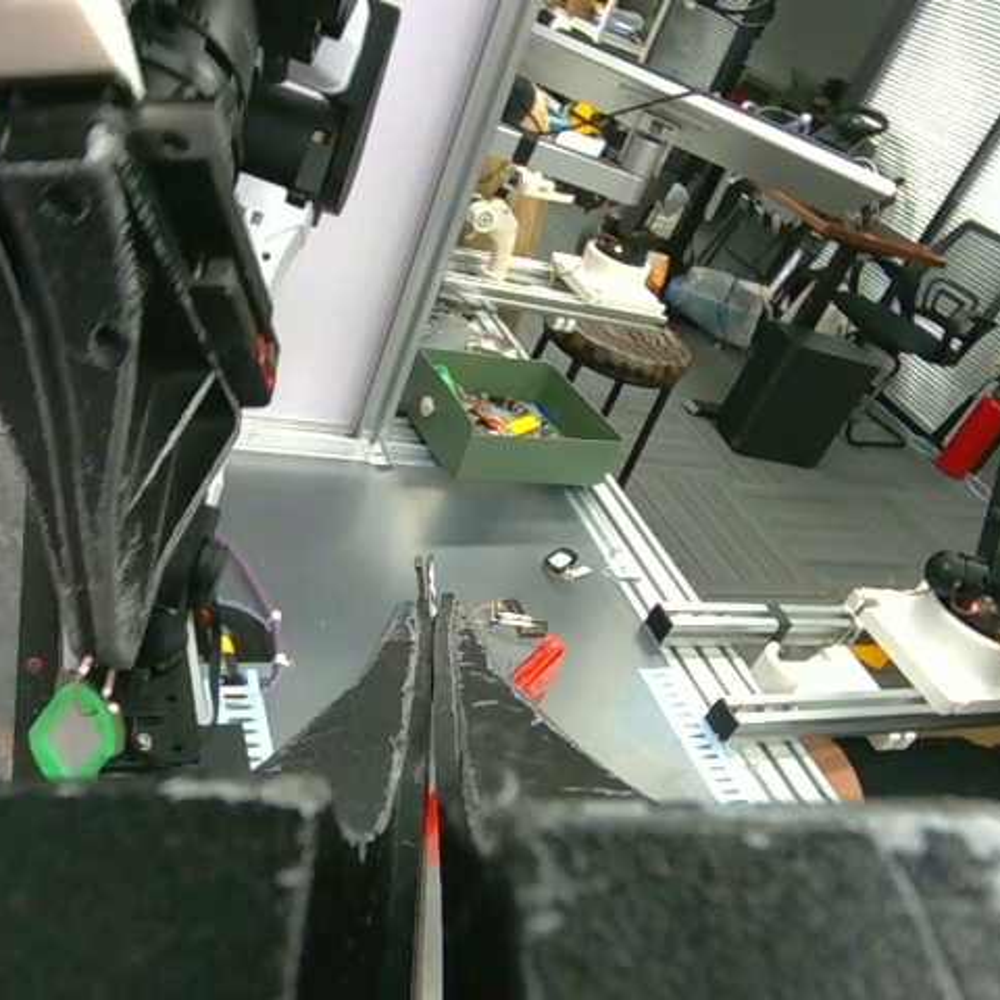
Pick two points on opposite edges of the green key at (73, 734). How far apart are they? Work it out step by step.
True span ≈ 2.1 cm
Edge pixels: (47, 708), (103, 764)
Span in the image = √((103 - 47)² + (764 - 708)²) = 79 px
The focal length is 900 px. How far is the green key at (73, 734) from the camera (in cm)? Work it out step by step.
Depth = focal length × true span / span in the image = 900 × 2.1 / 79 = 23.9 cm
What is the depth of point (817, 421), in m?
3.244
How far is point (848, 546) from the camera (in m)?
2.891
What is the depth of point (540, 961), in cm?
3.2
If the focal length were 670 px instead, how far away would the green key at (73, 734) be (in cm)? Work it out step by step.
Depth = focal length × true span / span in the image = 670 × 2.1 / 79 = 17.8 cm
